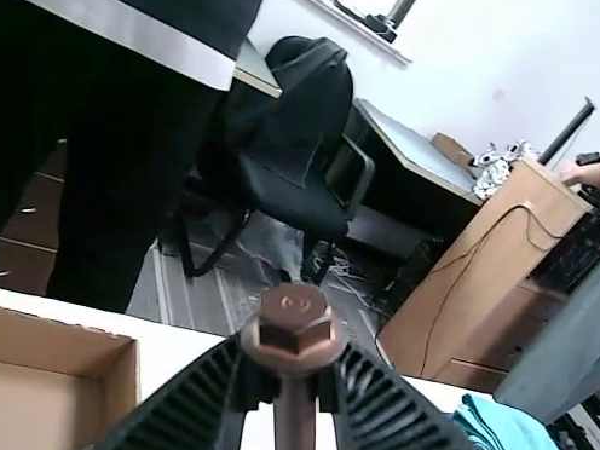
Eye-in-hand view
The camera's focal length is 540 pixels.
Q: From this vantage point, how far off is the point at (576, 324)? In m, please.
A: 1.57
Q: Compare the point at (495, 243) with the point at (51, 200): which one is closer to the camera?
A: point at (51, 200)
Q: Please tell me the depth of the point at (1, 398) as seen from the camera. In m, please.
A: 0.38
Q: How far off is the point at (263, 201) from whoever took this picture? In m, please.
A: 1.66
Q: How far is the point at (105, 28) from where the picture was taken? In m, please.
A: 0.74
